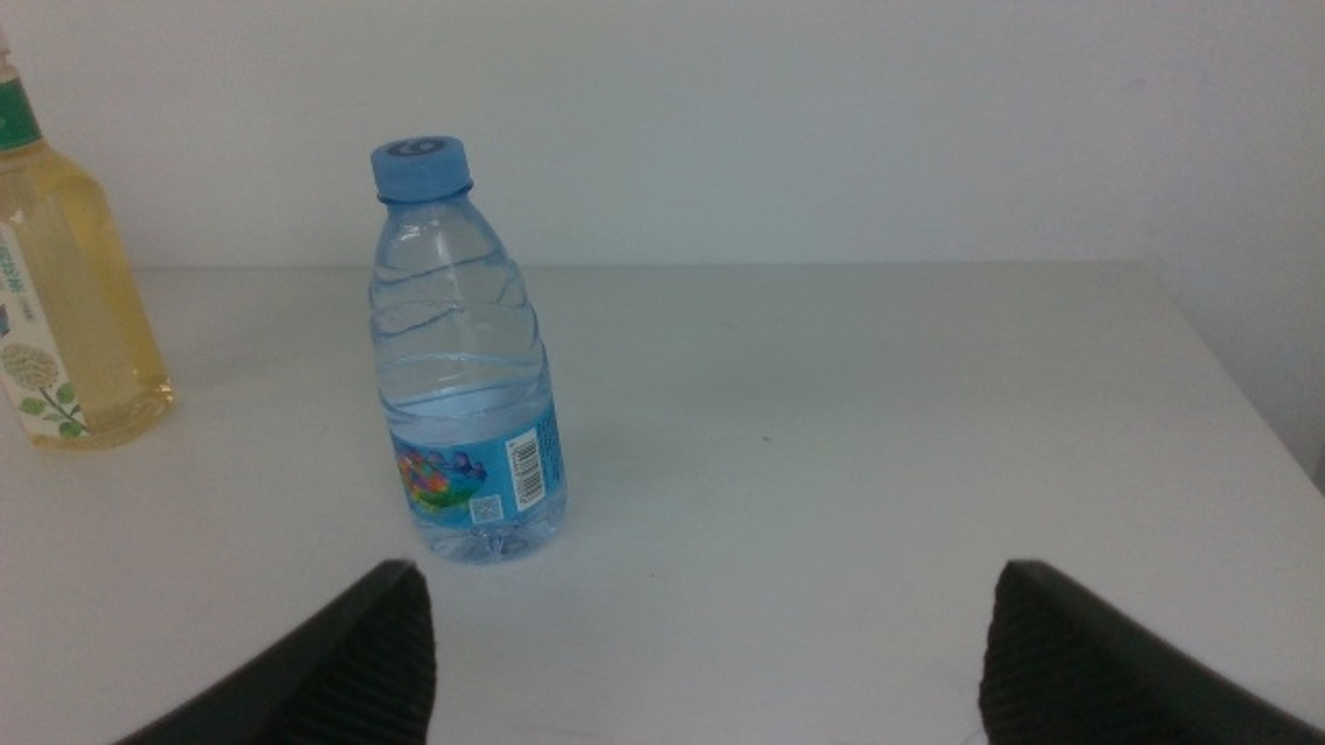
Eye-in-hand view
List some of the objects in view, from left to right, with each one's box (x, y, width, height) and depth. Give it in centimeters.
- yellow oil bottle: [0, 31, 174, 418], 46.3 cm
- clear plastic water bottle: [371, 137, 194, 426], 34.3 cm

